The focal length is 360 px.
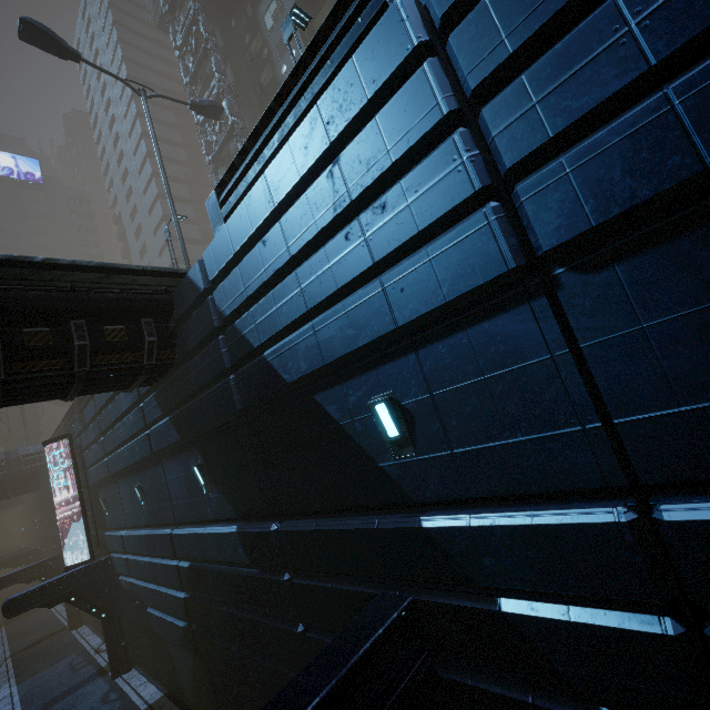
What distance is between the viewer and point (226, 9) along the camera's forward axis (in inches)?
1151

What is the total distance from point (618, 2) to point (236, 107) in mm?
31667

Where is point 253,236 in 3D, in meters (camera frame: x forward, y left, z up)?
(6.54, 1.87, 2.18)

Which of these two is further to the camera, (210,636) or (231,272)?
(210,636)

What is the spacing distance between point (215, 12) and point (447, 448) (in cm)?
4035

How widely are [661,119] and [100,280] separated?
9.66m

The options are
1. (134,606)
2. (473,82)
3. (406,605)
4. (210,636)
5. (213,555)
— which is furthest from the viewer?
(134,606)

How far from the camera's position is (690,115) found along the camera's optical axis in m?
2.62

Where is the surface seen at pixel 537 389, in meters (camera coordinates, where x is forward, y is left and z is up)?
(3.71, -1.91, -0.36)

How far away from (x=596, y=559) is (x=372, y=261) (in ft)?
13.1

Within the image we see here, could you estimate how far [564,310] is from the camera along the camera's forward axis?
3.66 metres

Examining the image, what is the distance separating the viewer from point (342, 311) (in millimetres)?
5168

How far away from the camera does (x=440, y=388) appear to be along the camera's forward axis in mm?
4457

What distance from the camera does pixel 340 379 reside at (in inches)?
222

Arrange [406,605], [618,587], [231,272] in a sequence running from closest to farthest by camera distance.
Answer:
1. [618,587]
2. [406,605]
3. [231,272]

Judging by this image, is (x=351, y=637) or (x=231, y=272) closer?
(x=351, y=637)

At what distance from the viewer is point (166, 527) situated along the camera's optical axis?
463 inches

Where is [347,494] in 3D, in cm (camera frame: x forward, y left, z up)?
(577, 12, -226)

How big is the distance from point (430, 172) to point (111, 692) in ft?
71.4

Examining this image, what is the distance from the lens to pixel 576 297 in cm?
340

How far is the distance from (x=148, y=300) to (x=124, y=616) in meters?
16.8

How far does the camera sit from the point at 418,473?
4801 millimetres
